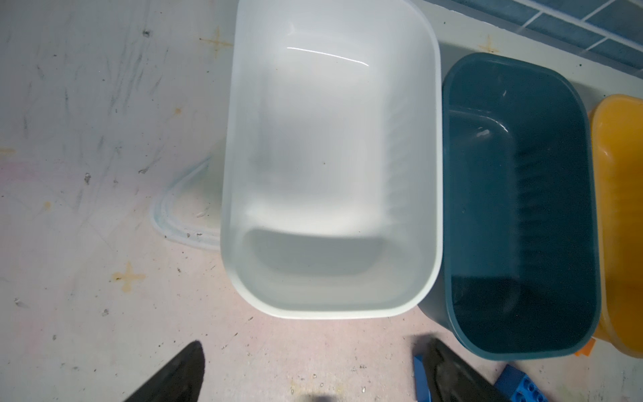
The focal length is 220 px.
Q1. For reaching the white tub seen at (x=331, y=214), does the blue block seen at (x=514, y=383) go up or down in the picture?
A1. Up

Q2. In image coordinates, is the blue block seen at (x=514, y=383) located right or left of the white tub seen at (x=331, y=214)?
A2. Right

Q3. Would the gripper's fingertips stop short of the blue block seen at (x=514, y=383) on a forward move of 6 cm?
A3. Yes

